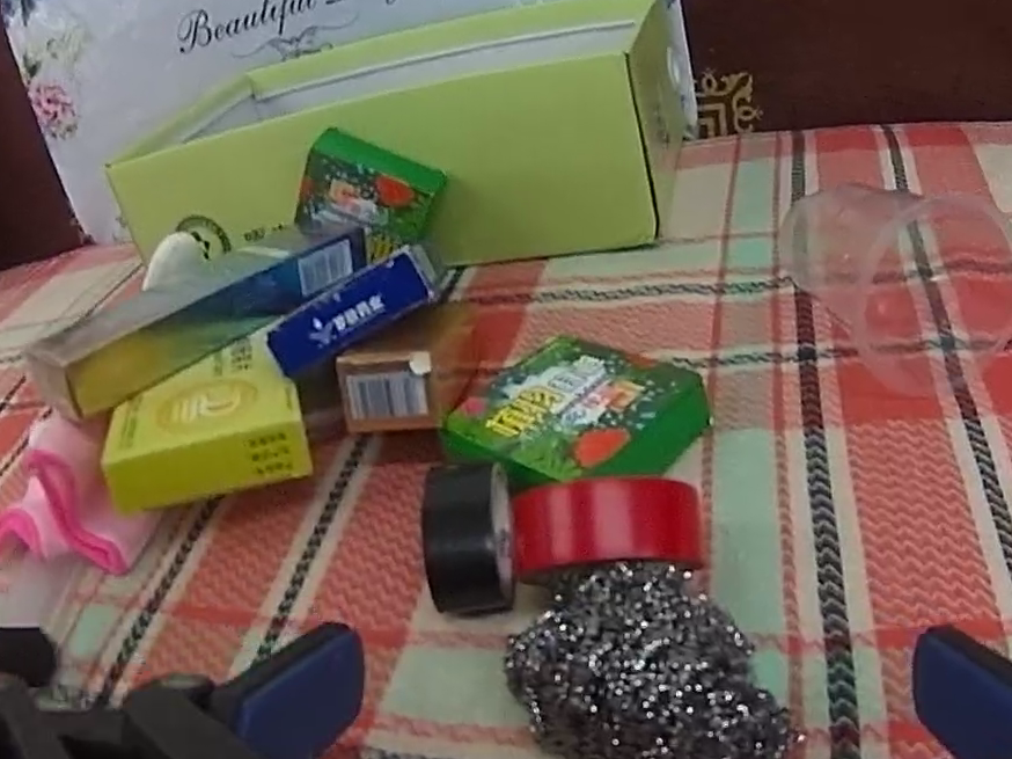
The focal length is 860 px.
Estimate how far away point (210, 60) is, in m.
0.482
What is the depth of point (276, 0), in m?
0.456
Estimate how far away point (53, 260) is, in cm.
55.7
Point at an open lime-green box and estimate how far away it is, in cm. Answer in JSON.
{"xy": [447, 158], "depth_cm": 34.8}
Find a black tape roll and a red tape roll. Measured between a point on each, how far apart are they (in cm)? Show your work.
Black tape roll: pixel (466, 540), depth ≈ 21.3 cm
Red tape roll: pixel (610, 522), depth ≈ 19.6 cm
Difference in the image plane ≈ 3.8 cm
Depth difference = 21.3 - 19.6 = 1.7 cm
Straight-line distance = sqrt(difference in the image plane^2 + depth difference^2) = sqrt(3.8^2 + 1.7^2) = 4.2 cm
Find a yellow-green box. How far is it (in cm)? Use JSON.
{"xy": [205, 430], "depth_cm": 23.8}
